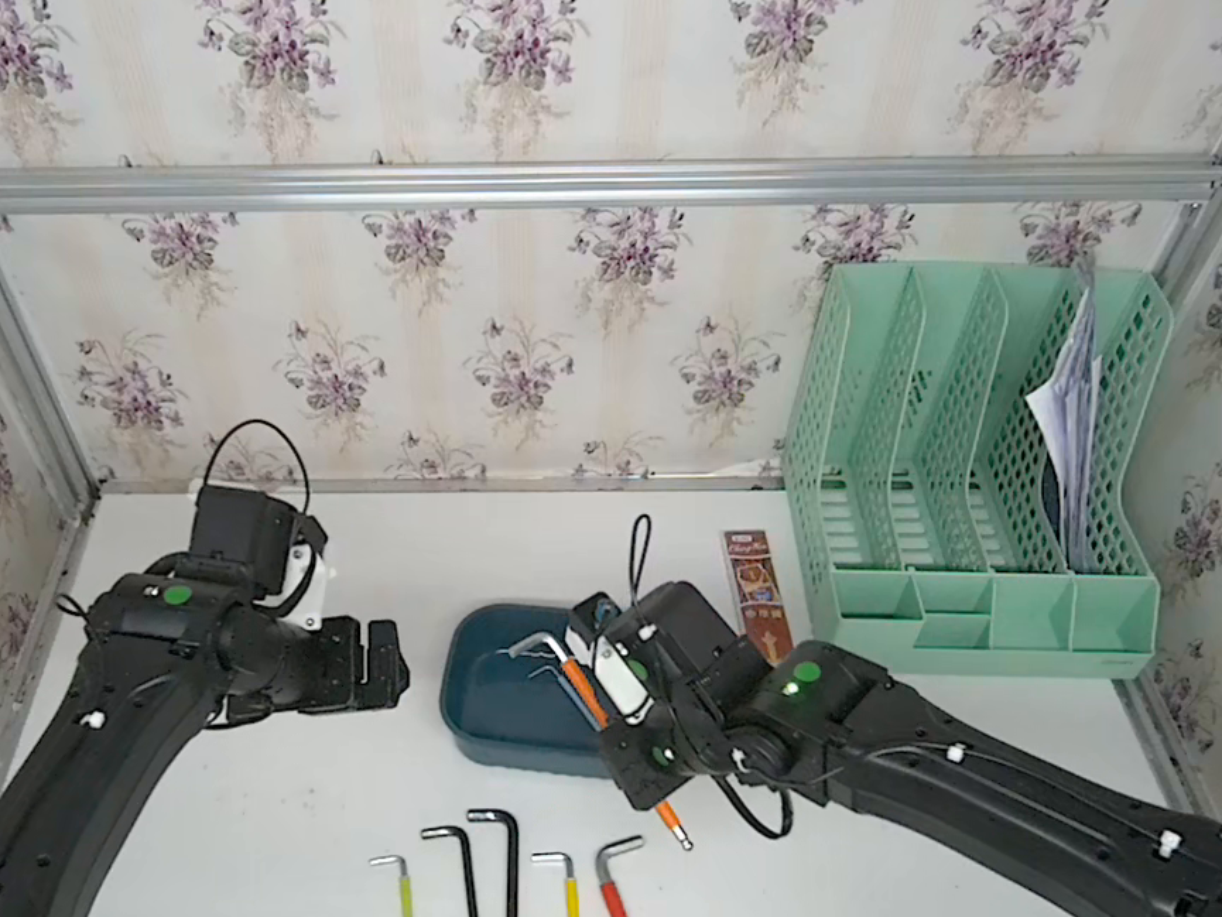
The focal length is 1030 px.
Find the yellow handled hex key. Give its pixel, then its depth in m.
(577, 916), 0.895 m
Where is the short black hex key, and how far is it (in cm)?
(448, 830), 94.4 cm
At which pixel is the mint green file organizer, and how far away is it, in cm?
(981, 455), 124.8 cm
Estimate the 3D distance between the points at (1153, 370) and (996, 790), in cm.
73.8
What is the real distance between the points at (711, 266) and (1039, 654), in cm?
51.6
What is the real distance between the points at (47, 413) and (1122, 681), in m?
1.197
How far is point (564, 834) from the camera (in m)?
0.942
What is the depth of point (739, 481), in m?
1.279
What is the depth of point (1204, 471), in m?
1.037
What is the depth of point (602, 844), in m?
0.931
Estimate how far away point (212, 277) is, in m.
1.067
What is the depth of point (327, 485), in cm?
125.2
